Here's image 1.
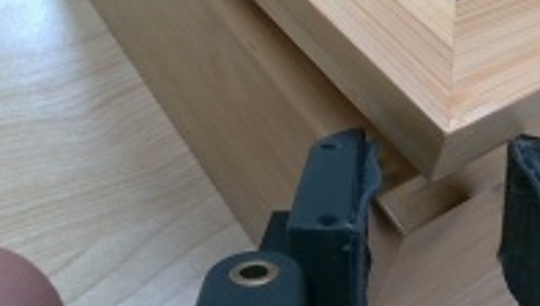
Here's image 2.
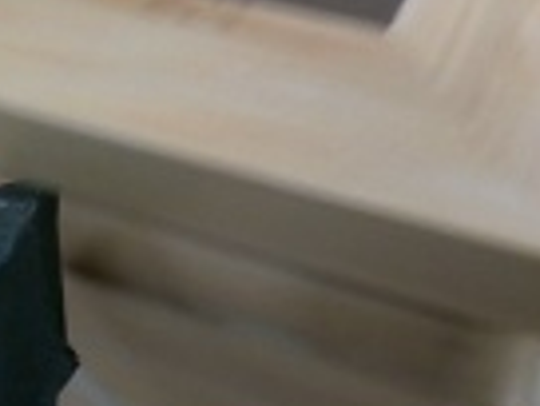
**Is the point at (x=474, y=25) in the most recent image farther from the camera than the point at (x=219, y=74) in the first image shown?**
no

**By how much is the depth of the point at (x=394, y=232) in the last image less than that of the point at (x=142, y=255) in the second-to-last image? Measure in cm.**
10.9 cm

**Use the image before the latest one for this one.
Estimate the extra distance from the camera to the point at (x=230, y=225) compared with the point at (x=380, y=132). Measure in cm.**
8.7 cm

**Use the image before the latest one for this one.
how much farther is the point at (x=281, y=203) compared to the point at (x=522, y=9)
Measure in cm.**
4.7 cm

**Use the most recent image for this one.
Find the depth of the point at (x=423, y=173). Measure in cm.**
7.2 cm

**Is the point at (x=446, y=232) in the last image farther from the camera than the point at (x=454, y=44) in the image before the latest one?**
no

